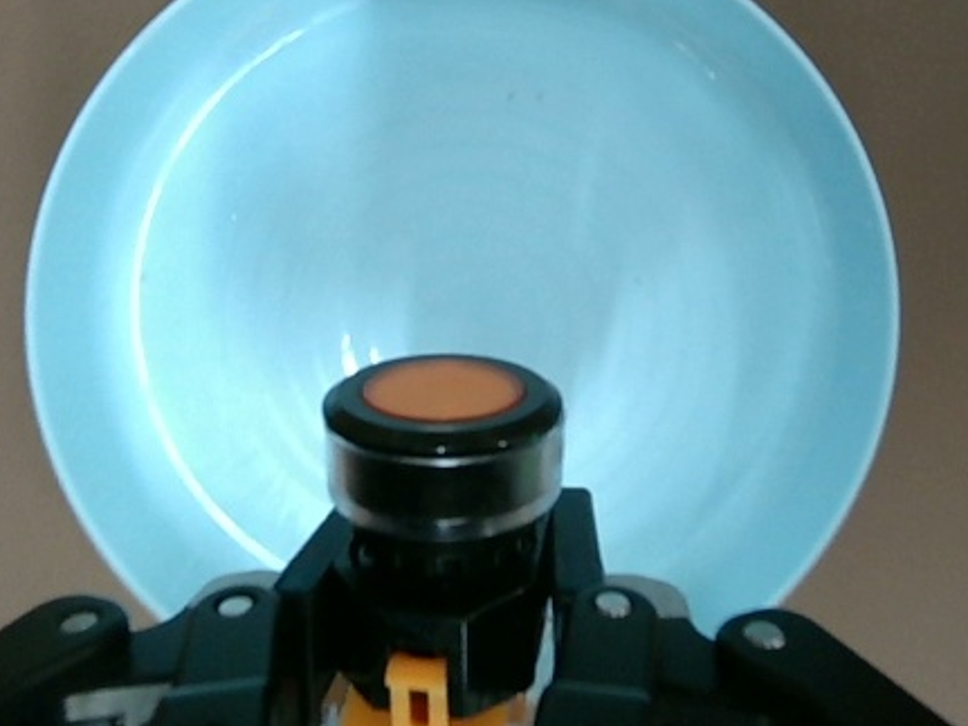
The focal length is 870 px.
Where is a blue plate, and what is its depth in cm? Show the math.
Location: (445, 124)
Edges: (33, 248), (893, 270)
Span in pixels = √((893 − 33)² + (270 − 248)²) = 860 px
Physical span ≈ 18.2 cm
Distance from the camera = focal length × physical span ÷ span in pixels = 870 × 18.2 ÷ 860 = 18.4 cm
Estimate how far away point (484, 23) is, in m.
0.181
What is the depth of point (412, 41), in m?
0.181
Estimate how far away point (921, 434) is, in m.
0.217
